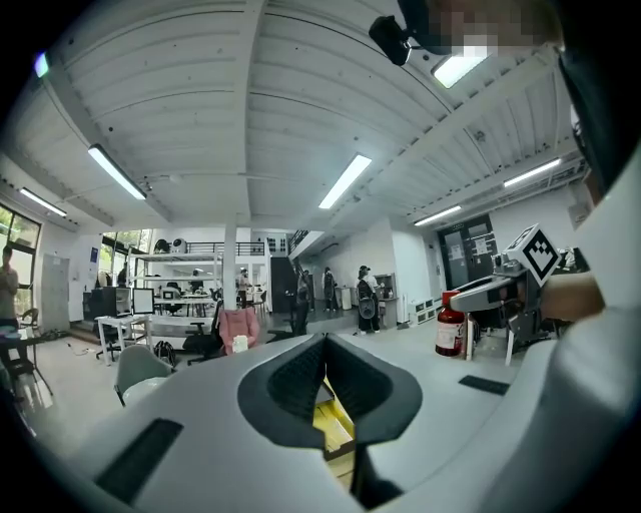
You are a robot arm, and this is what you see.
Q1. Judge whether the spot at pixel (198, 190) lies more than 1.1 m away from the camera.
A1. yes

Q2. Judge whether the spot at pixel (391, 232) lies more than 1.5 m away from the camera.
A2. yes

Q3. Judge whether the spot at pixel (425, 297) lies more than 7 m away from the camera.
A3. no

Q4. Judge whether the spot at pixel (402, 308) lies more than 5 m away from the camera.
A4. no

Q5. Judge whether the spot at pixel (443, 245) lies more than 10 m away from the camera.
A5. no

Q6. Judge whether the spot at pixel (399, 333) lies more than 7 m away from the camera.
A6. no

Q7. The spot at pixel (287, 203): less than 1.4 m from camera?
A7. no

